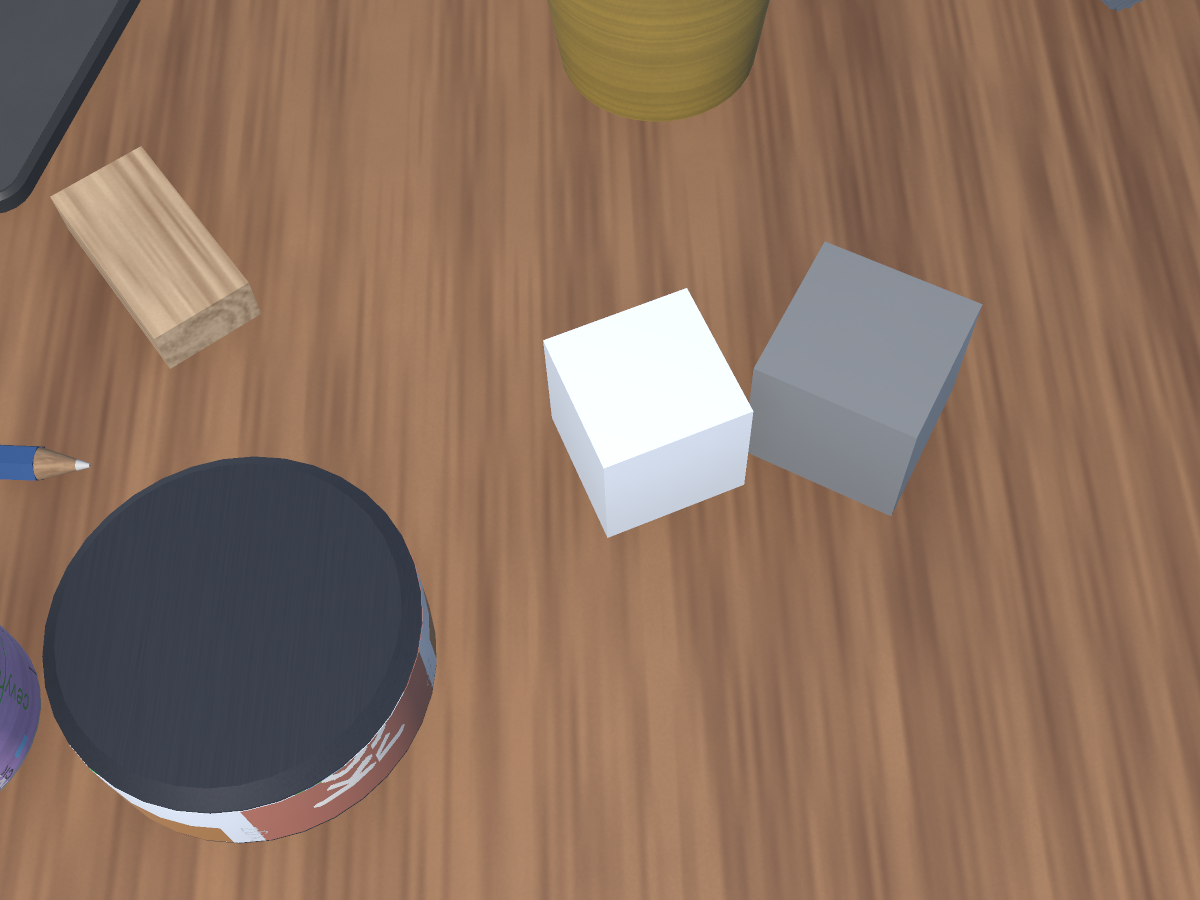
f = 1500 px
### How far off is the spot at pixel 270,323 from whoever took this picture? Reply in plain English.
Roughly 41.1 cm from the viewpoint.

### How far into the scene is the block located at 157,256, counting from the camera? Reply in plain English.
The block located at 157,256 sits about 40.5 cm away.

### Can you tell how far the cube located at 648,411 is from the camera? Reply in plain English.
35.1 cm or so.

### How far from the camera would you say the can located at 242,649 is? Reply in plain English.
32.9 cm, roughly.

### For the log: distance between the cube located at 648,411 and the can located at 242,649? Reply in plain English.
10.6 cm or so.

### camera to the spot at pixel 704,369 longer than camera to the spot at pixel 629,68?
no

